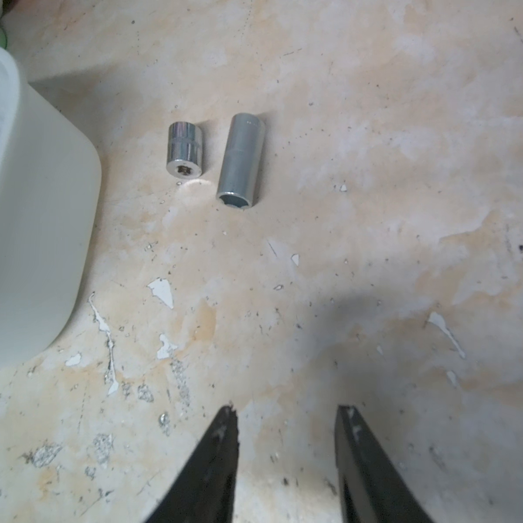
(1) What gripper opening do I need for the short socket located at (185, 151)? Answer in a sentence.
Solution: For the short socket located at (185, 151), the width is 1.9 centimeters.
(2) Along the viewing direction, how far away is the longer plain socket located at (246, 137)? Answer in a sentence.
Solution: In camera coordinates, the longer plain socket located at (246, 137) has a depth of 15.7 centimeters.
(3) Let me check the distance from the short socket located at (185, 151) to the longer plain socket located at (246, 137). Answer in a sentence.
Solution: From the short socket located at (185, 151) to the longer plain socket located at (246, 137) it is 3.7 centimeters.
